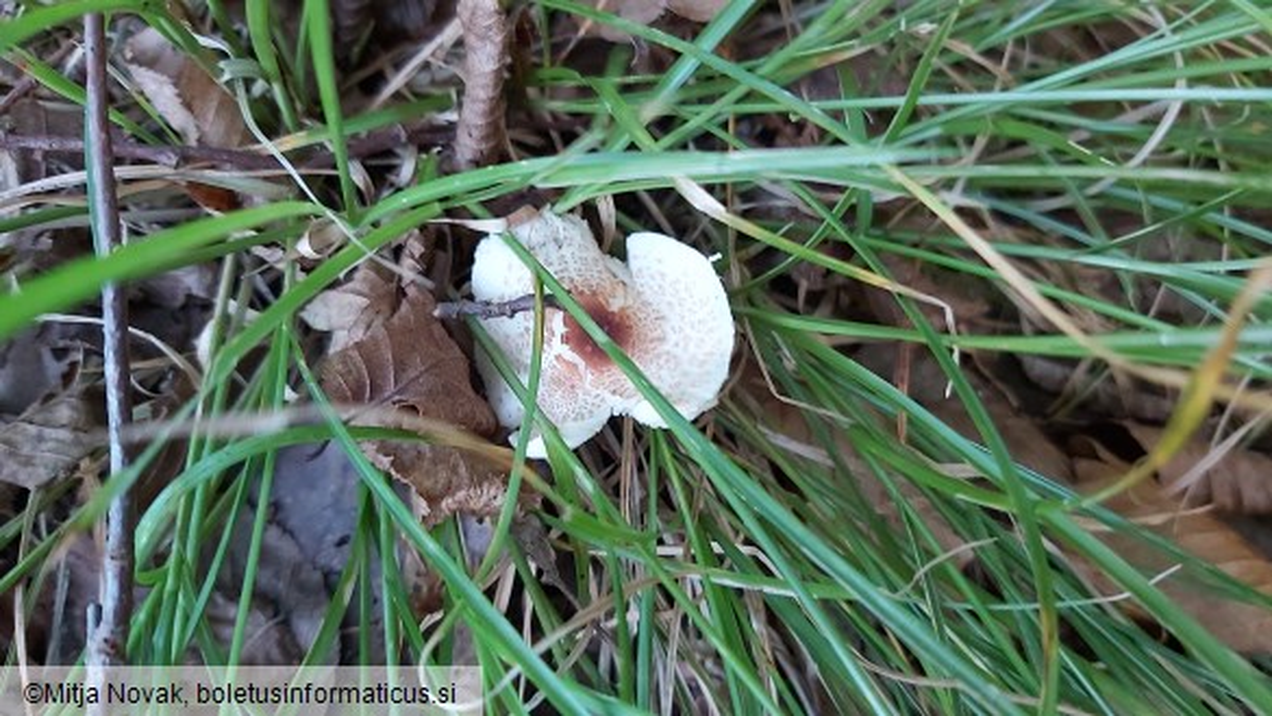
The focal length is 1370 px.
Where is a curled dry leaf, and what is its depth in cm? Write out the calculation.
Location: (420, 392)
Edges: (366, 279), (472, 512)
Apparent size = sqrt((472 - 366)^2 + (512 - 279)^2) = 256 px
True size: about 4.5 cm
Distance = focal length * true size / apparent size = 1370 * 4.5 / 256 = 24.1 cm
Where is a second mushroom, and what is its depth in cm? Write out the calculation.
Location: (625, 307)
Edges: (475, 297), (731, 347)
Apparent size = sqrt((731 - 475)^2 + (347 - 297)^2) = 261 px
True size: about 4.7 cm
Distance = focal length * true size / apparent size = 1370 * 4.7 / 261 = 24.7 cm
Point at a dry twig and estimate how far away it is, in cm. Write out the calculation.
Location: (118, 366)
Edges: (98, 14), (118, 660)
Apparent size = sqrt((118 - 98)^2 + (660 - 14)^2) = 646 px
True size: about 10.0 cm
Distance = focal length * true size / apparent size = 1370 * 10.0 / 646 = 21.2 cm
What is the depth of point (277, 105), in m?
0.262
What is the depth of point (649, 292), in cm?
24.8
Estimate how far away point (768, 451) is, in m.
0.259
